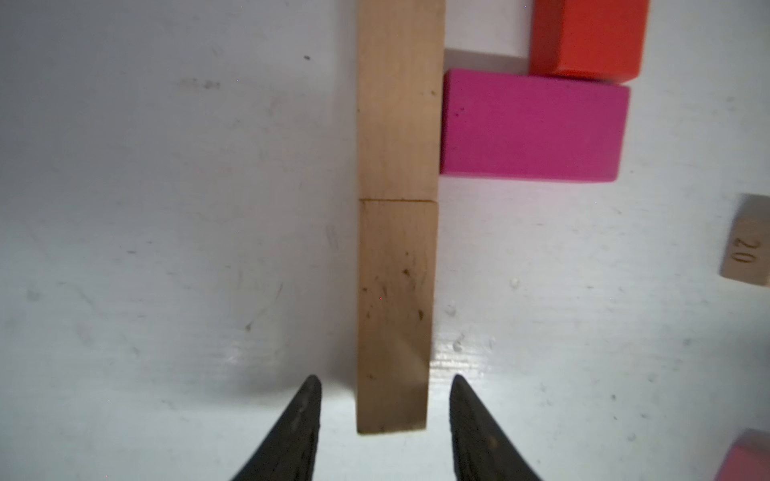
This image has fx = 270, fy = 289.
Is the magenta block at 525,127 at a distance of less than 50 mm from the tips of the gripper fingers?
no

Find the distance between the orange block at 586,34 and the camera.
Roughly 81 mm from the viewpoint.

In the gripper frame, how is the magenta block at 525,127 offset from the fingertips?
The hand-frame displacement from the fingertips to the magenta block at 525,127 is 44 mm to the right, 78 mm up and 26 mm forward.

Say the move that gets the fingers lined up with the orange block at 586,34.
Just 61 mm to the right and 102 mm up.

